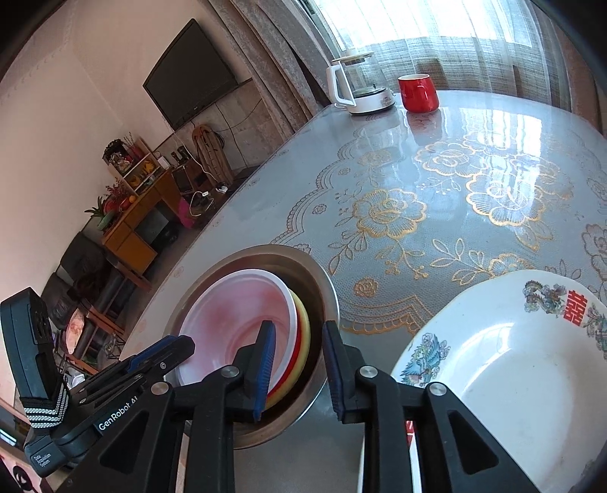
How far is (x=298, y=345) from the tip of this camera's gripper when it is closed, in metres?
0.01

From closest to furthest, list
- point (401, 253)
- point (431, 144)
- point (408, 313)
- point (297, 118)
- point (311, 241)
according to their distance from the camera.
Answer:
point (408, 313) < point (401, 253) < point (311, 241) < point (431, 144) < point (297, 118)

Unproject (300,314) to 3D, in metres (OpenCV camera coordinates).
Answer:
(0.001, 0.032, 0.146)

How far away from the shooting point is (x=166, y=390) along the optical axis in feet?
0.20

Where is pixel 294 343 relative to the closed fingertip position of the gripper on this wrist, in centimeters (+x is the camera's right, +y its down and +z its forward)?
(-0.4, 0.9, 0.1)

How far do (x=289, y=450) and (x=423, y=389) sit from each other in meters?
0.13

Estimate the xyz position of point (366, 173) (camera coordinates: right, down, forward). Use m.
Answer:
(0.101, -0.136, 0.317)

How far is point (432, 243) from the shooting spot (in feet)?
0.65

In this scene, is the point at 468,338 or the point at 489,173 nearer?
the point at 468,338

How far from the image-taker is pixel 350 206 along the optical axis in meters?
0.28

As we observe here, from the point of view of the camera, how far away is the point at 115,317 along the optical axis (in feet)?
7.07

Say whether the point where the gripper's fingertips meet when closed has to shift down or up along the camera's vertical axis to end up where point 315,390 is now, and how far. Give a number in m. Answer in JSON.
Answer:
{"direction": "down", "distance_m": 0.031}

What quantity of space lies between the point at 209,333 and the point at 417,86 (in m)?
0.57

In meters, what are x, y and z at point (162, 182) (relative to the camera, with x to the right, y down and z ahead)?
(-1.529, -0.919, 2.178)

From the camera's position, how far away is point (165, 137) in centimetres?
186.9

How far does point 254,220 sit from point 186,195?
213.9 centimetres

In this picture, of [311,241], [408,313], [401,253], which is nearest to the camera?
[408,313]

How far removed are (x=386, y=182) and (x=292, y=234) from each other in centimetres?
14.6

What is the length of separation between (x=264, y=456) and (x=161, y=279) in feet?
7.93

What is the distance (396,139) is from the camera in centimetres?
34.9

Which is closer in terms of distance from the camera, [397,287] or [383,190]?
[397,287]

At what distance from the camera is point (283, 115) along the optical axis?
42.34 inches

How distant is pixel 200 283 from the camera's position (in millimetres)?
217

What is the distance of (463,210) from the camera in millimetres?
202

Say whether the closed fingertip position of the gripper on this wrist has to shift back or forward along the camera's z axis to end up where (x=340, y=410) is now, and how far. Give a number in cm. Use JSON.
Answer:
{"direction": "back", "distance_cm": 6.5}

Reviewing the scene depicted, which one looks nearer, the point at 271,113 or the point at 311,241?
the point at 311,241

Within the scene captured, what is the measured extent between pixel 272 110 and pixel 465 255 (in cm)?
125.3
